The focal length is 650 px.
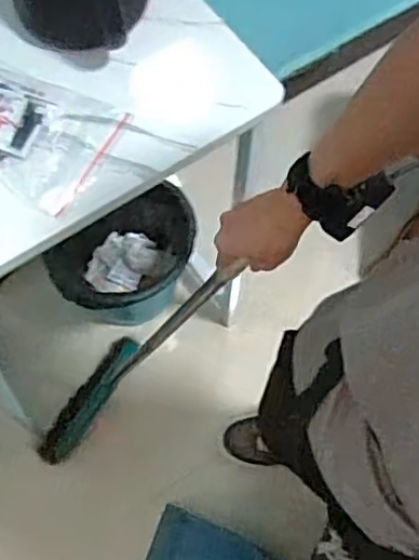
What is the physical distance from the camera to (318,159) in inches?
20.39

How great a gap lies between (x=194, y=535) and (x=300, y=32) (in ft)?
3.58

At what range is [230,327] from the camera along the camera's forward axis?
1374mm

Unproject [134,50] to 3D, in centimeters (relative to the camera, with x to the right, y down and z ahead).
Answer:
(-8.2, -24.9, 70.1)

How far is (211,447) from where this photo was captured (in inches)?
50.91

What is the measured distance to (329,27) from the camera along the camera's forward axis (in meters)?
1.49

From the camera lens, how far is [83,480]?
1.27 m

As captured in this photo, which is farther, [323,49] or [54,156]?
[323,49]

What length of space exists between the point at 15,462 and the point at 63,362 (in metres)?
0.21

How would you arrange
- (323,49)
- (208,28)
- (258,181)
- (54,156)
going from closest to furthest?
(54,156) < (208,28) < (323,49) < (258,181)

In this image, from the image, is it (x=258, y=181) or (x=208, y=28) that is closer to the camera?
(x=208, y=28)

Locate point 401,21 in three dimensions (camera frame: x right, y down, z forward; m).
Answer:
(0.442, -0.600, 1.550)

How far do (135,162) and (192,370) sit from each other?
2.487ft

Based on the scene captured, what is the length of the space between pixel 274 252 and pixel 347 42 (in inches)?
43.24

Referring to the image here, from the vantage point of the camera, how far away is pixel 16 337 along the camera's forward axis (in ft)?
4.18

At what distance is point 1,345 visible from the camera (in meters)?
1.26

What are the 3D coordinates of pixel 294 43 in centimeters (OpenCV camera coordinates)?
(19.2, -54.2, 151.4)

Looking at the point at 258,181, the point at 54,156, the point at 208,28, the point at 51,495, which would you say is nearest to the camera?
the point at 54,156

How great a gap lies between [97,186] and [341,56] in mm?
1079

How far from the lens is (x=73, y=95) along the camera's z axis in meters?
0.69

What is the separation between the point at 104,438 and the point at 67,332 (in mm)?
224

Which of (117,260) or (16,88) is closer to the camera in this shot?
(16,88)

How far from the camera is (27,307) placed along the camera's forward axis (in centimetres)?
128.6
